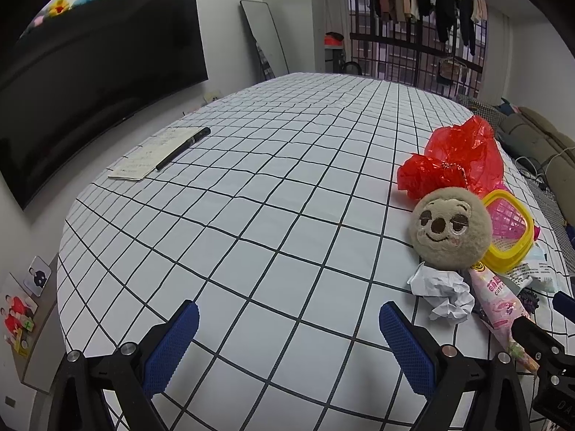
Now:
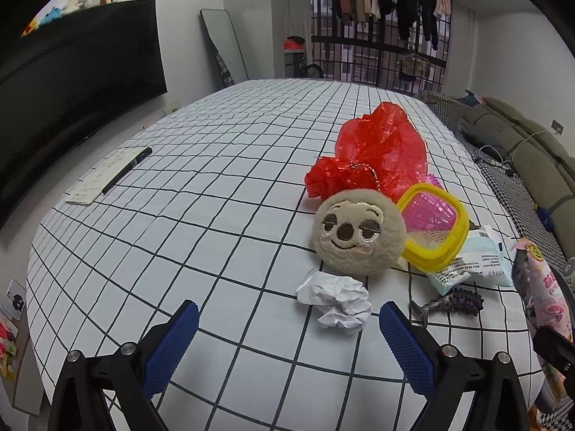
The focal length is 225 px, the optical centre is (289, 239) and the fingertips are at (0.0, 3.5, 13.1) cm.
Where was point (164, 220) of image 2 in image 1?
[244, 201]
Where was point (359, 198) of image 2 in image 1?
[451, 195]
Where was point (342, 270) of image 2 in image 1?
[435, 263]
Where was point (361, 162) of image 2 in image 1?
[454, 162]
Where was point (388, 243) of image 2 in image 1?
[475, 236]
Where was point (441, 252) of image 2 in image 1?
[512, 254]
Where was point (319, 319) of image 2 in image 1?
[433, 310]
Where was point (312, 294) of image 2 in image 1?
[429, 286]
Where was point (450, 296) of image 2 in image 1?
[519, 297]
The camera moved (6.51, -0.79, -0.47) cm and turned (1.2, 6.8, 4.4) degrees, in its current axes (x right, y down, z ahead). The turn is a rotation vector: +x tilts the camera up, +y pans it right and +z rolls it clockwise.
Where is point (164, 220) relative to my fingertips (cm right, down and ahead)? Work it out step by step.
In image 1: (244, 201)
Lens distortion: too large to triangulate
Depth ≈ 22.5 cm
Right of the camera ≈ -14.0 cm
Down from the camera ≈ -2.1 cm
From the fingertips = (right, down, depth) − fingertips = (-14.0, -2.1, 22.5) − (0.0, 3.5, 13.1) = (-14.0, -5.6, 9.4) cm
Would closing now pinch that exact spot? no
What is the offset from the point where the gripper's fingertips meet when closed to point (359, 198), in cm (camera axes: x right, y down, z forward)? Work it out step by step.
In image 1: (451, 195)
Lens distortion: too large to triangulate
Depth ≈ 15.5 cm
Right of the camera ≈ 5.0 cm
Down from the camera ≈ -2.9 cm
From the fingertips = (right, down, depth) − fingertips = (5.0, -2.9, 15.5) − (0.0, 3.5, 13.1) = (5.0, -6.4, 2.4) cm
Would closing now pinch that exact spot? no
